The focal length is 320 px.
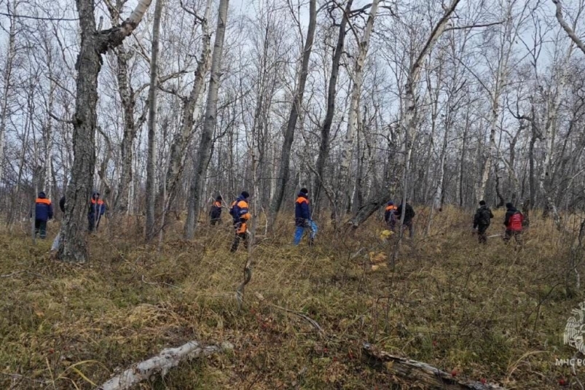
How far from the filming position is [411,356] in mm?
3523

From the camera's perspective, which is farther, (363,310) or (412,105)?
(412,105)

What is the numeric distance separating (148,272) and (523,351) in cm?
502

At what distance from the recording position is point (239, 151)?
25953 mm

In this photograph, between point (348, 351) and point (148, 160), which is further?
point (148, 160)

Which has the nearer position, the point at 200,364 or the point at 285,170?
the point at 200,364

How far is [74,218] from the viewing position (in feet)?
16.7

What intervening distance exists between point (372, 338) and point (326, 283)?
1.60 metres

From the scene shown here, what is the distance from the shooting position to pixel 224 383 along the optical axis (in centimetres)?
298

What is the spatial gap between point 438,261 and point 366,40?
5.36 m

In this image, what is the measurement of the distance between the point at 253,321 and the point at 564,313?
14.0 feet

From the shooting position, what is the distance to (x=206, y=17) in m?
8.78

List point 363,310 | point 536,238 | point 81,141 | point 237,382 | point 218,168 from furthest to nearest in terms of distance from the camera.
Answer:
point 218,168
point 536,238
point 81,141
point 363,310
point 237,382

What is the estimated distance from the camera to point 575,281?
203 inches

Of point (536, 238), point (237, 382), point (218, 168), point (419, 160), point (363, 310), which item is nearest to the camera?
point (237, 382)

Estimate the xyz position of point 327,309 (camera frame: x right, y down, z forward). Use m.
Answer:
(0.48, 1.56, 4.42)

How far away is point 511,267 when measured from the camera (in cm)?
626

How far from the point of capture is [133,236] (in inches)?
266

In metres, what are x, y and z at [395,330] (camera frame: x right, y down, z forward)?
(1.25, 1.63, 3.91)

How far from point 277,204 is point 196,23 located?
237 inches

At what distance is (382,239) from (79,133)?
580cm

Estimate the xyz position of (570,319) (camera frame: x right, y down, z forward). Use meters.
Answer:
(3.58, 1.61, 4.19)

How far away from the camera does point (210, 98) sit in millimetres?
6457
